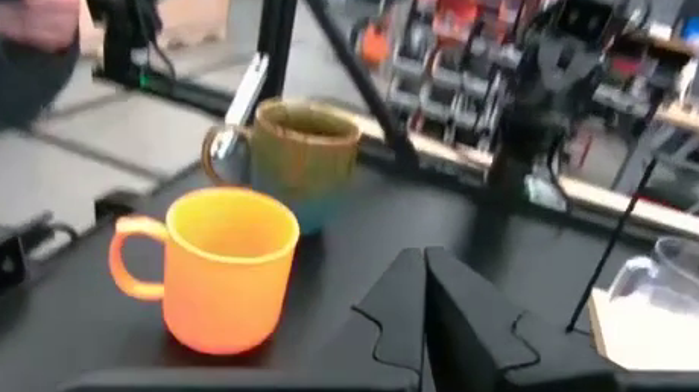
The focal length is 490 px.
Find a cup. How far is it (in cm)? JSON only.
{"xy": [227, 233], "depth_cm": 36.9}
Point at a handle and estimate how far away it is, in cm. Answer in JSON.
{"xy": [146, 227], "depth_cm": 31.9}
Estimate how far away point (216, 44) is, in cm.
371.6
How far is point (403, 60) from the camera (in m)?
2.265
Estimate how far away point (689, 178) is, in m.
2.984
